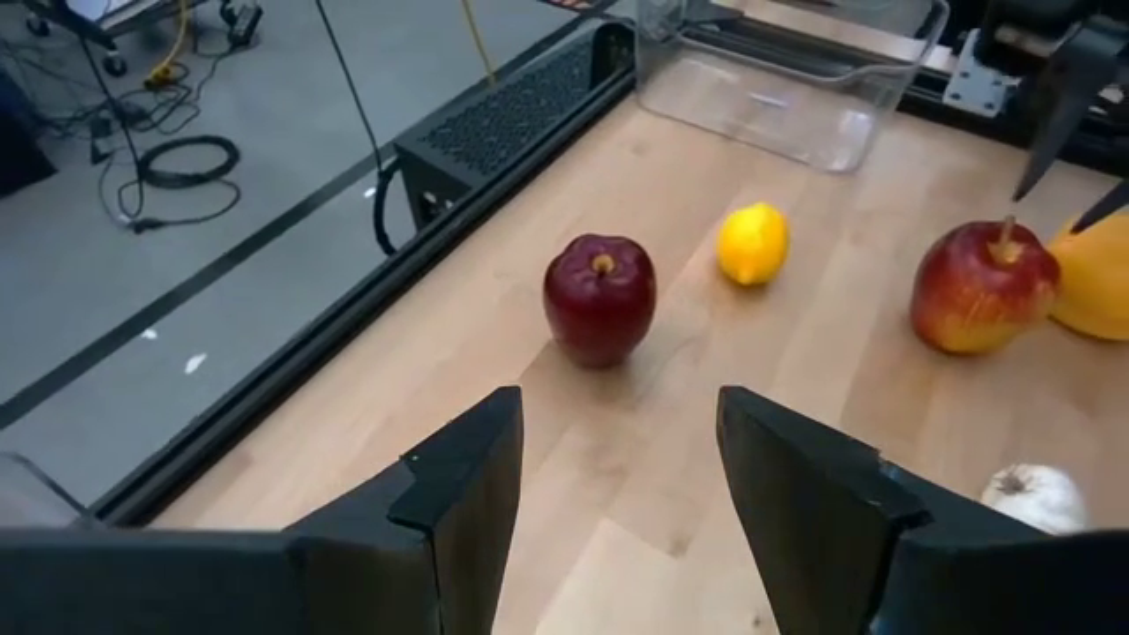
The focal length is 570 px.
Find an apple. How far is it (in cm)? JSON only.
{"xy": [597, 297], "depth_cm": 32.6}
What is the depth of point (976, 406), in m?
0.369
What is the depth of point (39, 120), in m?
1.928
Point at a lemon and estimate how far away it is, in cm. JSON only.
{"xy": [754, 228], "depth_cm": 40.8}
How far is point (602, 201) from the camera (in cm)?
49.2
